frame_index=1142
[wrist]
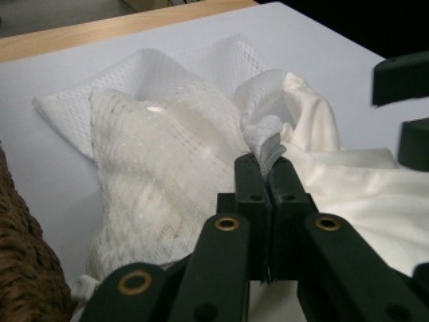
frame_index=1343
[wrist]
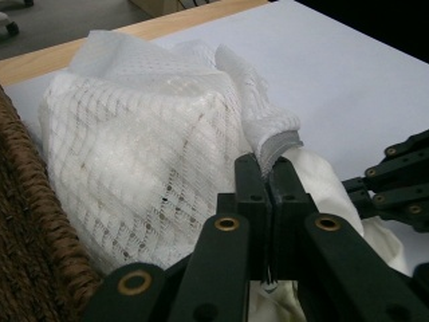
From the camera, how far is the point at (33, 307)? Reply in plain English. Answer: The camera is 18.7 cm from the point at (33, 307).
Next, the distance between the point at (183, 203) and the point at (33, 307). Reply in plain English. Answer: I get 13.2 cm.
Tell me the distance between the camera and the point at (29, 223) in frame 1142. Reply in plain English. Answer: It's roughly 19.0 cm from the lens.
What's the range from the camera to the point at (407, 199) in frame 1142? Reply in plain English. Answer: About 13.4 cm.
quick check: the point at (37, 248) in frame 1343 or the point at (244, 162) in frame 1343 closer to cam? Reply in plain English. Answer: The point at (244, 162) in frame 1343.
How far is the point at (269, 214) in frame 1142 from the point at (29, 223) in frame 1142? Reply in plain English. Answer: Roughly 17.3 cm in a straight line.
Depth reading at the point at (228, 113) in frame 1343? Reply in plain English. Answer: It's roughly 14.3 cm from the lens.
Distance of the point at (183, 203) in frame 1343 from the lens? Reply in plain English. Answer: That's 13.6 cm.
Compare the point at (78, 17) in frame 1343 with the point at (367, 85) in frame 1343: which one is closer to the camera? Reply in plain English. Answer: The point at (367, 85) in frame 1343 is closer.
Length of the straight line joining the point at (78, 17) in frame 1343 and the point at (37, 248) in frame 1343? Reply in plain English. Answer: Estimated: 174.7 cm.
